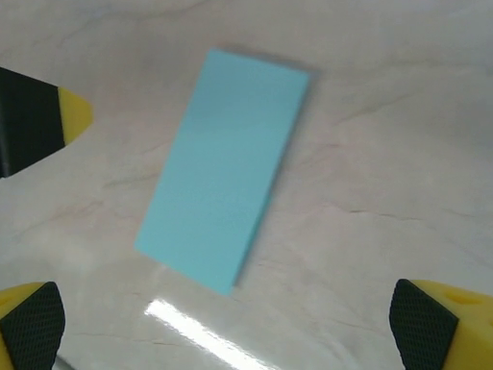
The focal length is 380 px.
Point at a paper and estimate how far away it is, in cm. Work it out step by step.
Pixel: (225, 166)
Opposite edges: (182, 273), (263, 60)
Size in pixels = √((263 − 182)² + (273 − 60)²) = 228 px
Physical size ≈ 20.0 cm
Depth = focal length × physical size ÷ size in pixels = 380 × 20.0 ÷ 228 = 33.3 cm
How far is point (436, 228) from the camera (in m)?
0.267
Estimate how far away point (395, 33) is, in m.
0.307
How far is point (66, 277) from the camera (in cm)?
38.7
